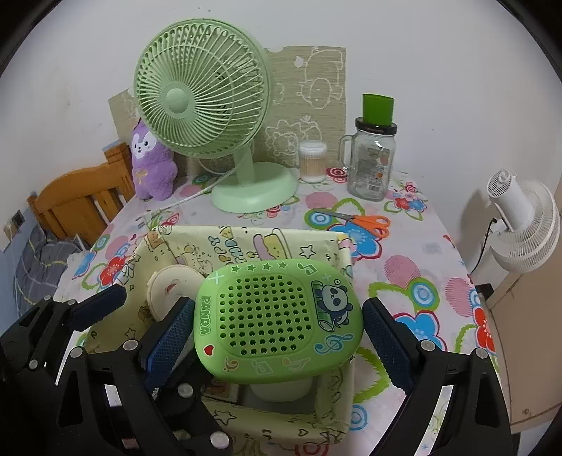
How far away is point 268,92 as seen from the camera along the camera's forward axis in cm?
21.2

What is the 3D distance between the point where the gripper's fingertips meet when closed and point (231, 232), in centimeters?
8.6

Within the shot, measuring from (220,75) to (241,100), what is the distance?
0.04 meters

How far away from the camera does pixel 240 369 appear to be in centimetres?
8.6

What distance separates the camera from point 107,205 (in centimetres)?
56.2

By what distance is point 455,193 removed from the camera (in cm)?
47.5

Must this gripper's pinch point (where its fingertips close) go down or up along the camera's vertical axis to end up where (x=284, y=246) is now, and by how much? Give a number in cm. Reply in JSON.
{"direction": "up", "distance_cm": 3.1}

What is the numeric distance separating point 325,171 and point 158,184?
1.187ft

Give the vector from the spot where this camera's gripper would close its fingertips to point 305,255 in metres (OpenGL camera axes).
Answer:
(0.021, 0.023, -0.059)

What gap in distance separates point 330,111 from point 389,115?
0.543ft

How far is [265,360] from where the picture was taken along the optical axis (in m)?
0.09

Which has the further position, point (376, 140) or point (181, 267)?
point (376, 140)

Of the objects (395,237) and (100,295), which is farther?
(395,237)

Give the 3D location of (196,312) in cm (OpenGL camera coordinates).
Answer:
(-4.4, -3.9, -10.5)

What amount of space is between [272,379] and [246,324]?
3.0 centimetres

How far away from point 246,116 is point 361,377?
1.034 ft

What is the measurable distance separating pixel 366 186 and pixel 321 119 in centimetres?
18.8

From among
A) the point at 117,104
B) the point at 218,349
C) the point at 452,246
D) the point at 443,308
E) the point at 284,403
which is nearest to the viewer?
the point at 218,349

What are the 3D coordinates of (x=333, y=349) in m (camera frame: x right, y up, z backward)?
(0.027, -0.054, -0.094)

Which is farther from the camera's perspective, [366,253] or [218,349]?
[366,253]

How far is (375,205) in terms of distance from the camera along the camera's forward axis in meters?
0.35

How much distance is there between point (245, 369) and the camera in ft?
0.28

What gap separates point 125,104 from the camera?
0.37 metres

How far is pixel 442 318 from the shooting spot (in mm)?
192

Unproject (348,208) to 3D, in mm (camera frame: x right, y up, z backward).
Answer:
(118, 55, -355)

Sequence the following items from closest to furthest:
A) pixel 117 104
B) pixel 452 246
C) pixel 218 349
pixel 218 349
pixel 452 246
pixel 117 104

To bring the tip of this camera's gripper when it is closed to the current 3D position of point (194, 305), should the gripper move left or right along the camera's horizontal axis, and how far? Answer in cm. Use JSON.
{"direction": "left", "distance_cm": 4.8}
